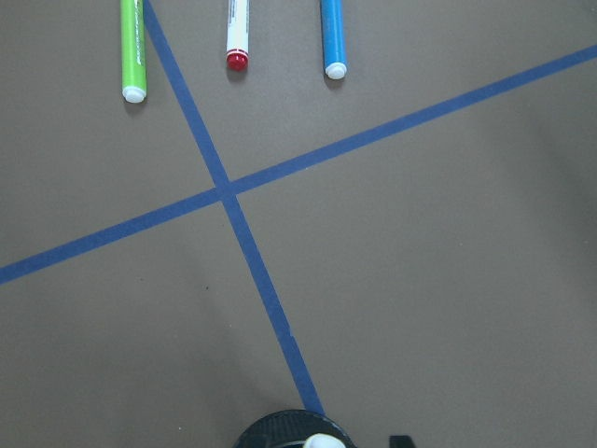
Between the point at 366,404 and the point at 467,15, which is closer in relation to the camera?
the point at 366,404

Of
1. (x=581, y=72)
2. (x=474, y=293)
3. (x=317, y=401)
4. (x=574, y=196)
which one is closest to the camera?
(x=317, y=401)

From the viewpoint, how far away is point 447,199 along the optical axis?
30.3cm

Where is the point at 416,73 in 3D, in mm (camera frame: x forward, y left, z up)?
(326, -89, 115)

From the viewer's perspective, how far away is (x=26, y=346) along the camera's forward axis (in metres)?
0.260

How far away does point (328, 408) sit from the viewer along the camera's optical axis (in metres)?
0.264

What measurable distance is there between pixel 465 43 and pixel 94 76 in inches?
10.93

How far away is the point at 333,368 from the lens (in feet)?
0.885

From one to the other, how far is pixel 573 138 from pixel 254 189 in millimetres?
240

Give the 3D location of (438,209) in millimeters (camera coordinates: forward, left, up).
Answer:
(301, -97, 11)

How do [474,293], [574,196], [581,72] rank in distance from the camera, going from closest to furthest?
[474,293], [574,196], [581,72]

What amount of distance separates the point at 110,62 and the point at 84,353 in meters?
0.201

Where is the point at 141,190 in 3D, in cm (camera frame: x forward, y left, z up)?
(28.9, 10.5, 2.3)

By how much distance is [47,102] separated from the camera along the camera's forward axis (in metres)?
0.299

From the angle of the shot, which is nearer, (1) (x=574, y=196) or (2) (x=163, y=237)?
(2) (x=163, y=237)

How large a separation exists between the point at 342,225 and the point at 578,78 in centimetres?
22.4

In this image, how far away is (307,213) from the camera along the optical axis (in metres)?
0.293

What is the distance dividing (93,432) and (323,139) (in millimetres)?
234

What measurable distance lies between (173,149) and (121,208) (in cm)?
5.3

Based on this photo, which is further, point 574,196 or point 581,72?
point 581,72

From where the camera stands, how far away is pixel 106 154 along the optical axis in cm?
29.3

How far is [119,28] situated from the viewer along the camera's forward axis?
0.318 meters

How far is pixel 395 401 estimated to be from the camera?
267mm
